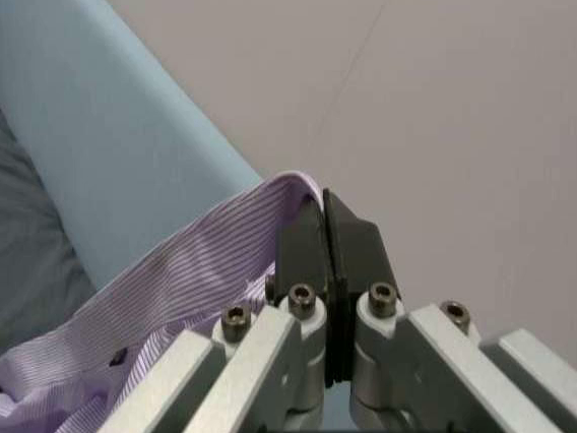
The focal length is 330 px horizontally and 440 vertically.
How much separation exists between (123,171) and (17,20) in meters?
0.673

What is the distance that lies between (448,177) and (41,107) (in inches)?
44.46

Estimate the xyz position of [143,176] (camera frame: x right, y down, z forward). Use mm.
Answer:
(-345, -72, 783)

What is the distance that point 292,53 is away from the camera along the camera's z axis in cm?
76.4

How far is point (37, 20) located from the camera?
1.020 meters

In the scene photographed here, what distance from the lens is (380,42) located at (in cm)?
67.3

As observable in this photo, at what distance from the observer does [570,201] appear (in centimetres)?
52.7

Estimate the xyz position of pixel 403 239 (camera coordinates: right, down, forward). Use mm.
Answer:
(224, 33, 642)

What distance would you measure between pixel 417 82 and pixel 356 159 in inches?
6.27

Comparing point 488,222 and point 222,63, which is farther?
point 222,63

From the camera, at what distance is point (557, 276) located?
532mm

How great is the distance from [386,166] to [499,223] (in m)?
0.211

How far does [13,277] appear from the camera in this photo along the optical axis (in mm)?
633

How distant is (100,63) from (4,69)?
507 mm

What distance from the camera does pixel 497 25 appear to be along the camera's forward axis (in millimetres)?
580

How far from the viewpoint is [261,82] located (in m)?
0.800

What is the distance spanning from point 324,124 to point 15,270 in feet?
2.189

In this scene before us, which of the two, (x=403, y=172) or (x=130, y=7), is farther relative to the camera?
(x=130, y=7)

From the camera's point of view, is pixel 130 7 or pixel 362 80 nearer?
pixel 362 80

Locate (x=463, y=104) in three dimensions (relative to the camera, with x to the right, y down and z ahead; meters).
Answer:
(0.321, -0.154, 0.601)

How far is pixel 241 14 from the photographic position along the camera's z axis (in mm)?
832
